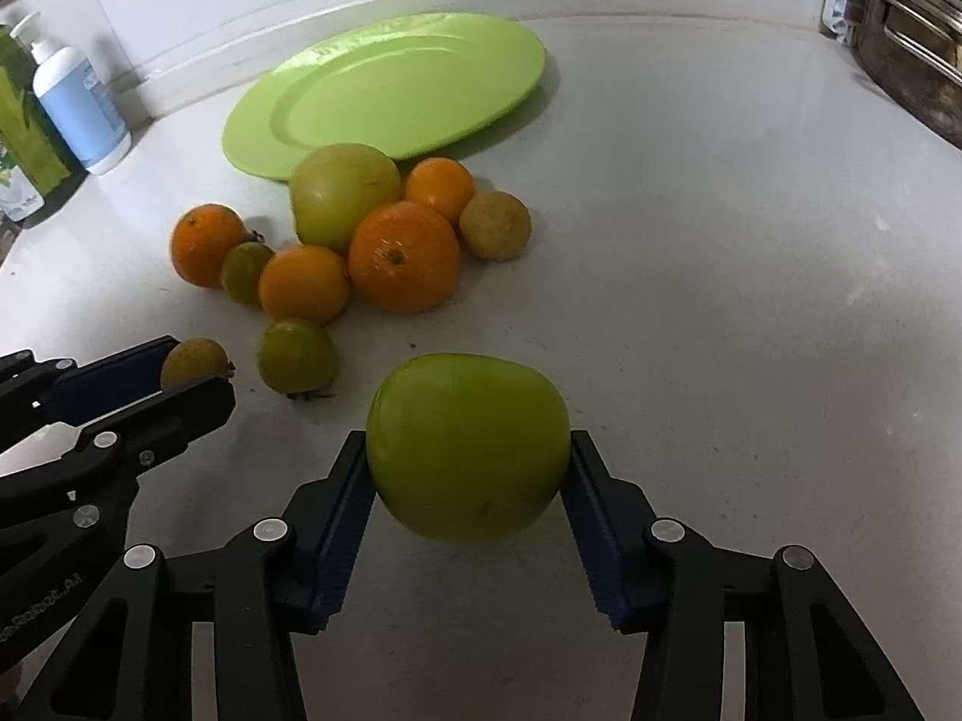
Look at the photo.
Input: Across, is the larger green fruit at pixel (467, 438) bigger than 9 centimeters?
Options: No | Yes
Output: No
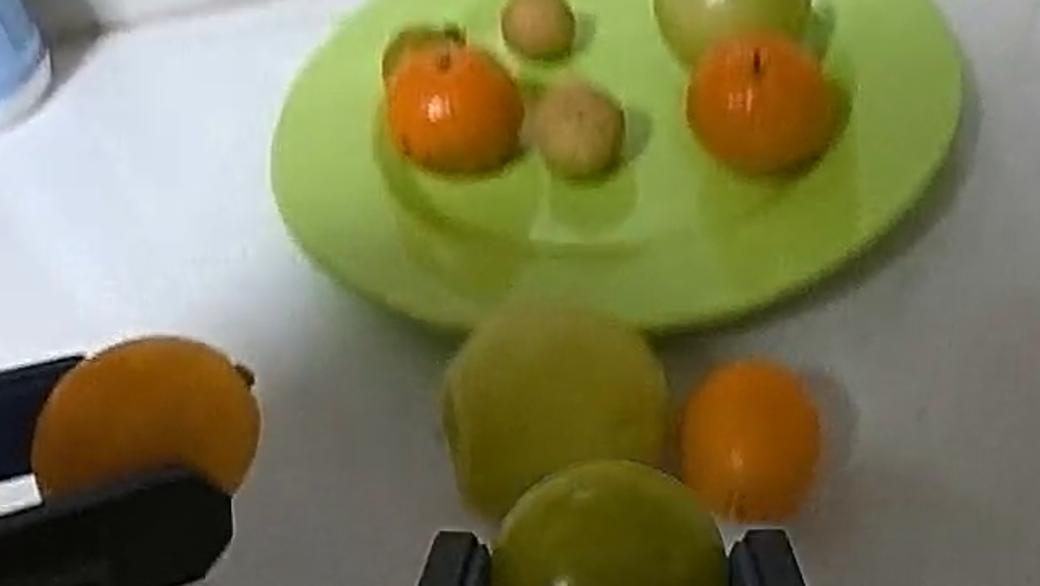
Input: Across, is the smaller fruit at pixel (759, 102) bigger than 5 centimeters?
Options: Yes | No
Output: No
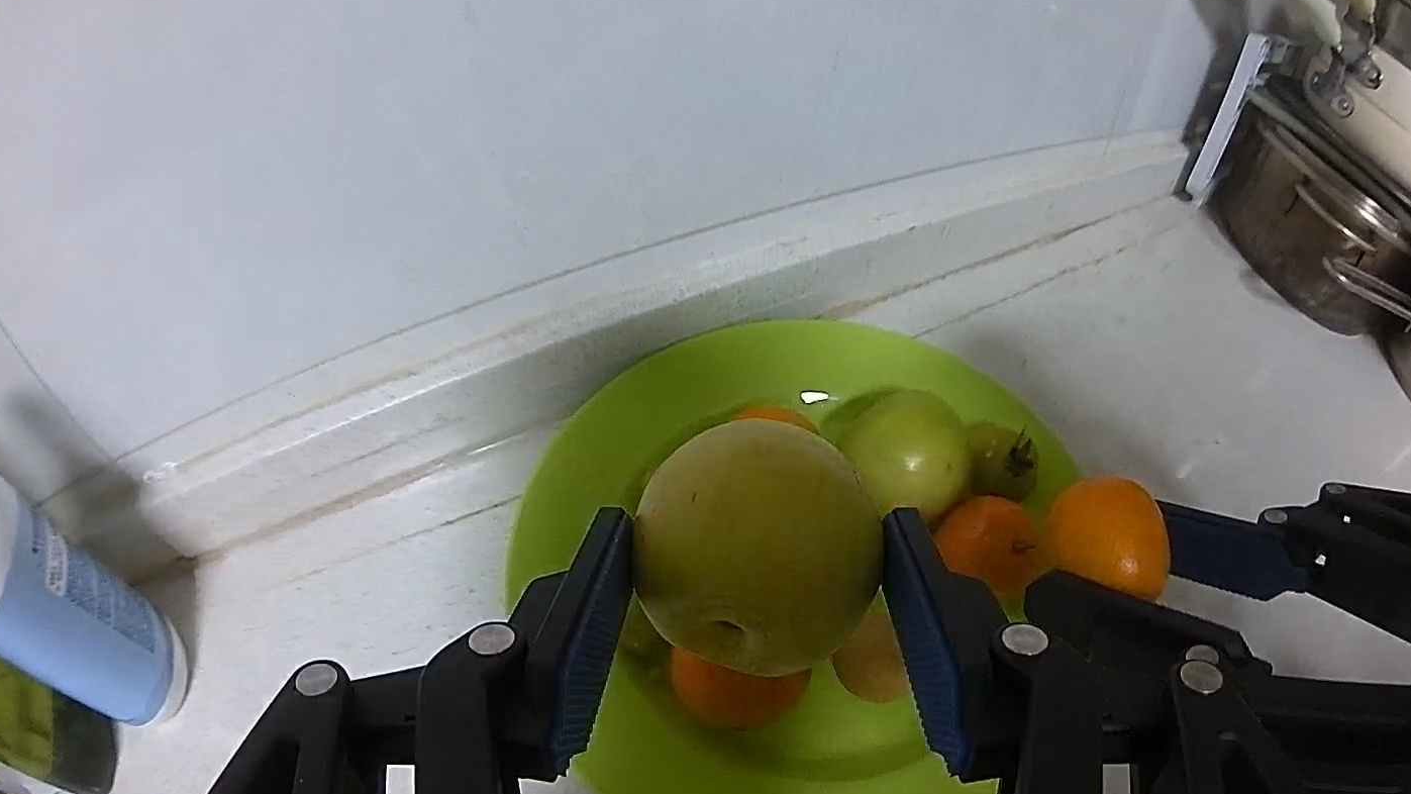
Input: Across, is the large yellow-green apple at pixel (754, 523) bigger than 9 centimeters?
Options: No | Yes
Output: No
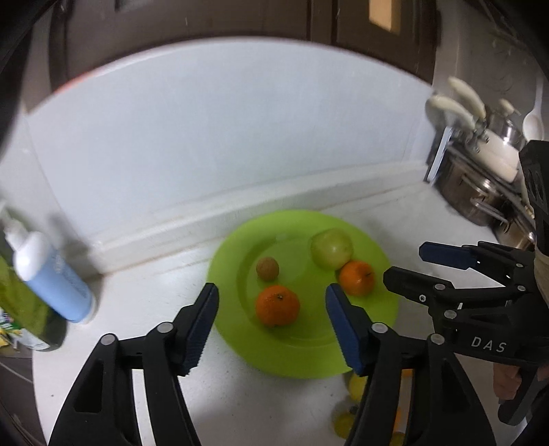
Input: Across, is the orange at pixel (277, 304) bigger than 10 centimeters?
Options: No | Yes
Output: No
